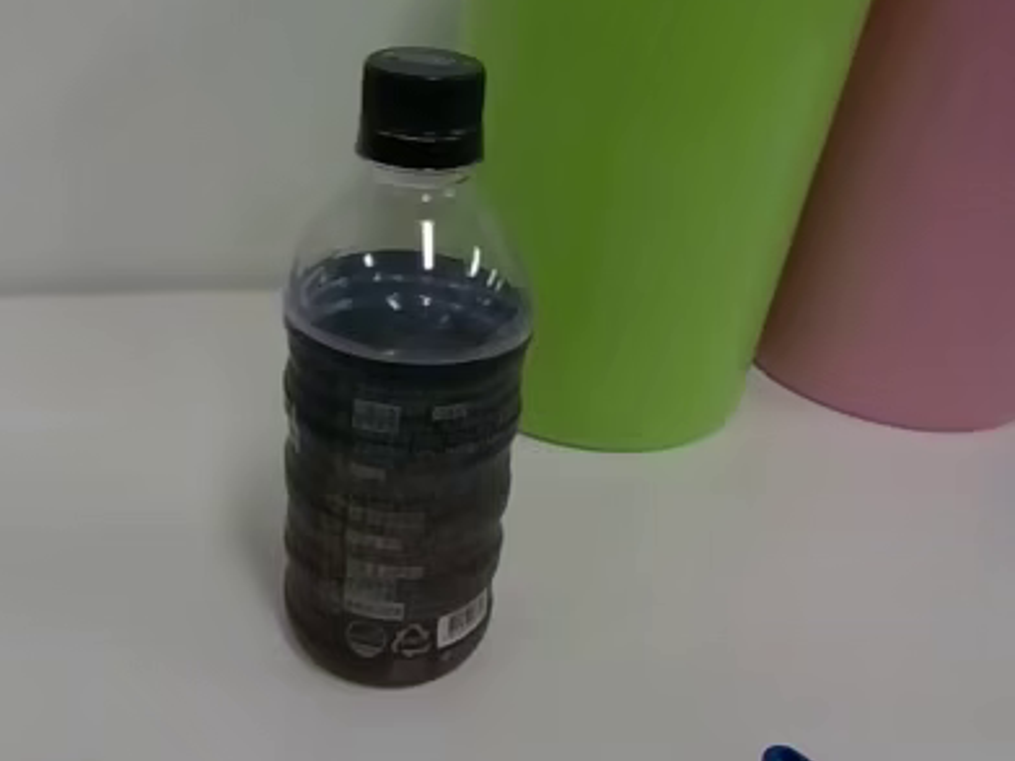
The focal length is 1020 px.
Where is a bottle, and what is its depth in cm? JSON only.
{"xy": [405, 420], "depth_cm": 26.3}
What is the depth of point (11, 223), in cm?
52.3
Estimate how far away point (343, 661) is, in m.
0.319
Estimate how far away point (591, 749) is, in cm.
30.4
